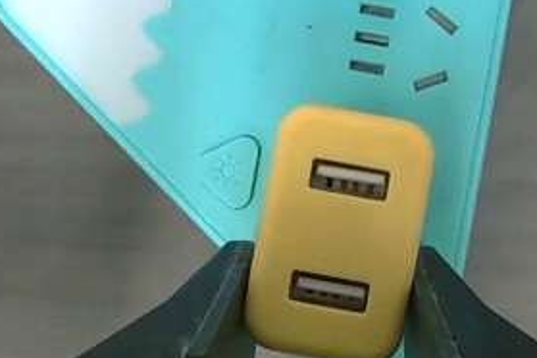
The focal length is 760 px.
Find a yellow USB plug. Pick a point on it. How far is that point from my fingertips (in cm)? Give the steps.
Where the fingertips would meet: pixel (331, 267), depth ~ 14.9 cm
Yellow USB plug: pixel (335, 253), depth ~ 12.3 cm
Ahead = object depth - fingertip depth = 12.3 - 14.9 = -2.6 cm
Right of the fingertips ~ 0.1 cm
Down from the fingertips ~ -0.5 cm
Distance = sqrt(ahead**2 + right**2 + down**2) = sqrt((-2.6)**2 + 0.1**2 + (-0.5)**2) = 2.6 cm
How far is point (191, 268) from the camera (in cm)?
21.3
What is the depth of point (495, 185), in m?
0.20
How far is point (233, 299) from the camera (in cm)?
11.7
